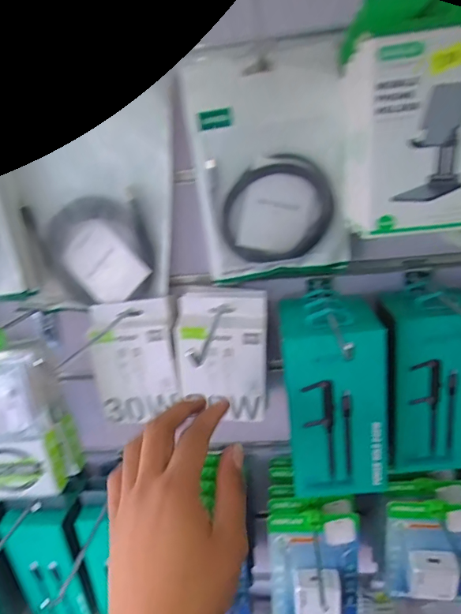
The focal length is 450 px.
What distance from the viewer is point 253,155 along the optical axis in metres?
0.390

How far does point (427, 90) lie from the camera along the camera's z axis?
26.9 centimetres

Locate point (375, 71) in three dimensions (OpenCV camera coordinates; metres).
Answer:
(0.086, -0.140, 0.268)

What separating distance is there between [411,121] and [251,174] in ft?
0.504

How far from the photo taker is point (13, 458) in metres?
0.406

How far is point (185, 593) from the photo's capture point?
0.841 feet

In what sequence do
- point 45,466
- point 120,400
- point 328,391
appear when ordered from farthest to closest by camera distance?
1. point 120,400
2. point 45,466
3. point 328,391

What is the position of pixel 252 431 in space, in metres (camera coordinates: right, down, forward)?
(0.026, 0.145, 0.524)

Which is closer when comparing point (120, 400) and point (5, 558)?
point (120, 400)

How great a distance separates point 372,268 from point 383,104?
20.9cm

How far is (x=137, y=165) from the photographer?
40.3cm

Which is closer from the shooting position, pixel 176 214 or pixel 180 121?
pixel 180 121

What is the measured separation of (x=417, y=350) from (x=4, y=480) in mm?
389

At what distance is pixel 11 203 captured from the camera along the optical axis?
17.00 inches

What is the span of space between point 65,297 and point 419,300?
337 mm

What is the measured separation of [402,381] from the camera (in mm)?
391

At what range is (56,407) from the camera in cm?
41.9

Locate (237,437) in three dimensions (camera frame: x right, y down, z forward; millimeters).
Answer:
(8, 154, 532)

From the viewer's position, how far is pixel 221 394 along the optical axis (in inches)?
16.80

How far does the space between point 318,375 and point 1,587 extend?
1.444ft

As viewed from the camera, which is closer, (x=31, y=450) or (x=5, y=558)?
(x=31, y=450)

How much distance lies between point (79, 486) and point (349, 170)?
44.4 centimetres

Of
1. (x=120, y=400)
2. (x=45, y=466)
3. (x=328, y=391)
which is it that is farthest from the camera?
(x=120, y=400)
